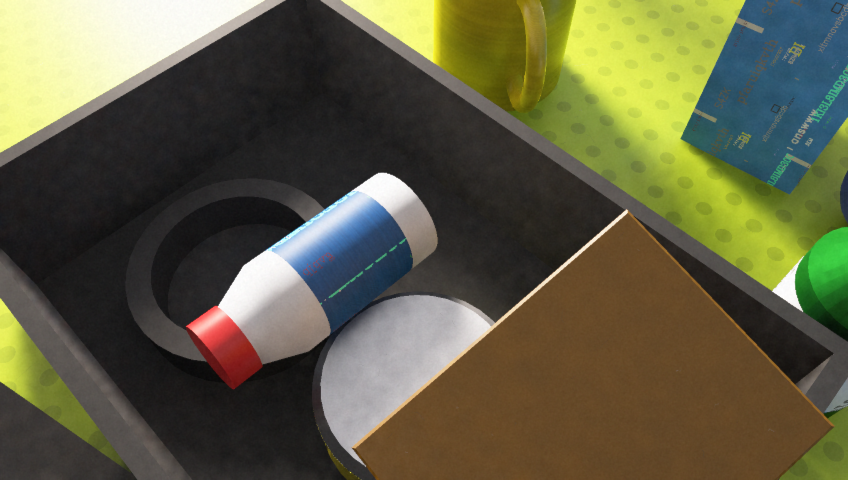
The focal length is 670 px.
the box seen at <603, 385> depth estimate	165 millimeters
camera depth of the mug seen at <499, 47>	358 millimeters
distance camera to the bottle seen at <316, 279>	257 millimeters
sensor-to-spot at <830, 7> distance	285 millimeters
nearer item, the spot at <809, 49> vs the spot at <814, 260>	The spot at <814, 260>
